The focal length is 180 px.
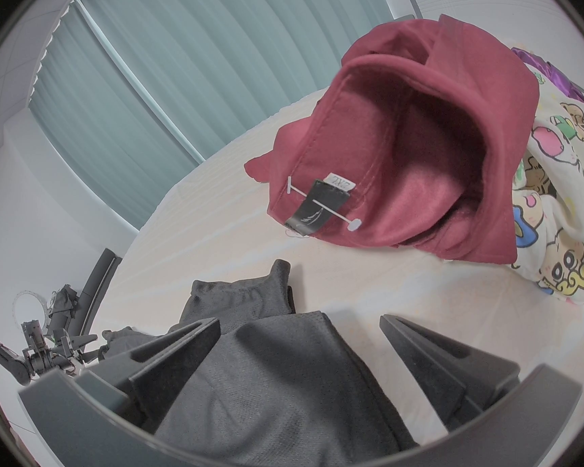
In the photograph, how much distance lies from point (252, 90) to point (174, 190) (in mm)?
855

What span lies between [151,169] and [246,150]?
1.483m

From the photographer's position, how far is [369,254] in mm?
117

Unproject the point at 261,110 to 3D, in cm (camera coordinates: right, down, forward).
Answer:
(-22.0, -88.1, 108.5)

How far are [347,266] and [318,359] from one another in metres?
0.064

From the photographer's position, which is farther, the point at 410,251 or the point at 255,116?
the point at 255,116

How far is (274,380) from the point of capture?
80 millimetres

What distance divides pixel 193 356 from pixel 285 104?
1.387 meters

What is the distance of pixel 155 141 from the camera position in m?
1.161

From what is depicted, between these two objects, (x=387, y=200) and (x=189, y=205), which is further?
(x=189, y=205)

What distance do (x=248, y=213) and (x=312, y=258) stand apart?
0.468 feet

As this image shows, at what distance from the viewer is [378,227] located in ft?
0.245

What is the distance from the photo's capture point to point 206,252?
24.6 cm

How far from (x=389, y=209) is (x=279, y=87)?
4.394ft

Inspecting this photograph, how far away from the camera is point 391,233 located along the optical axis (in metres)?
0.075

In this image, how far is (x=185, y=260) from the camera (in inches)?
10.63

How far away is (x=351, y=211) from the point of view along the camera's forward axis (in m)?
0.067

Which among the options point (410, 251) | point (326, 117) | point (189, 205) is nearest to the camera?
point (326, 117)

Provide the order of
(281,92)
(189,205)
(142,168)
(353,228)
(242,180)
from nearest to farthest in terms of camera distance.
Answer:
(353,228) < (242,180) < (189,205) < (281,92) < (142,168)

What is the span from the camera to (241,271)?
178mm

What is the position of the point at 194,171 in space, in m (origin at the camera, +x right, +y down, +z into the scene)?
(-0.610, -0.385, 0.978)

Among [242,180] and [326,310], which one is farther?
[242,180]

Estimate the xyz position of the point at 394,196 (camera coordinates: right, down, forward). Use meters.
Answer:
(0.044, -0.016, 0.067)
